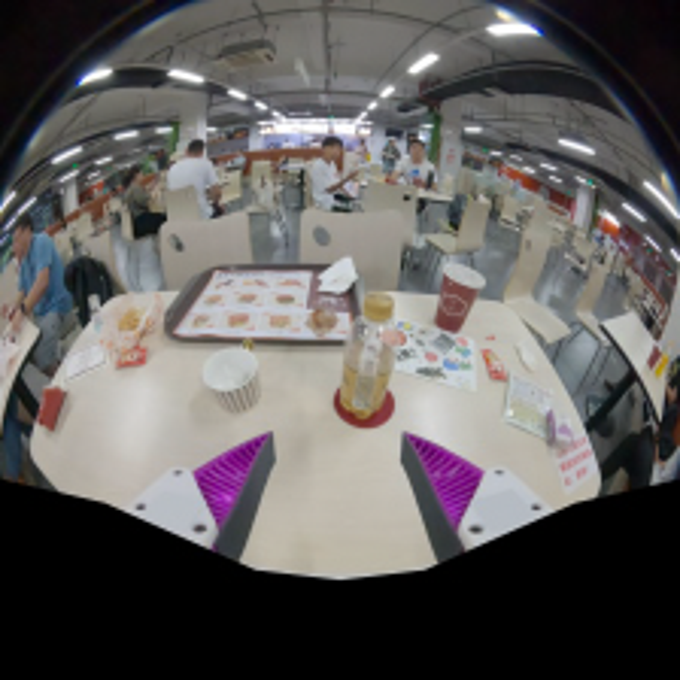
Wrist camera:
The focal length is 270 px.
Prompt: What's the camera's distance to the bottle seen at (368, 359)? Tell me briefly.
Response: Seen from the camera, the bottle seen at (368, 359) lies at a depth of 27.2 cm.

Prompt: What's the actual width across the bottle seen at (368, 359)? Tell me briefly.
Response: For the bottle seen at (368, 359), the width is 4.8 cm.

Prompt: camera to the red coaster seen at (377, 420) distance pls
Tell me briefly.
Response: Measured from the camera, the red coaster seen at (377, 420) is 36.0 cm away.

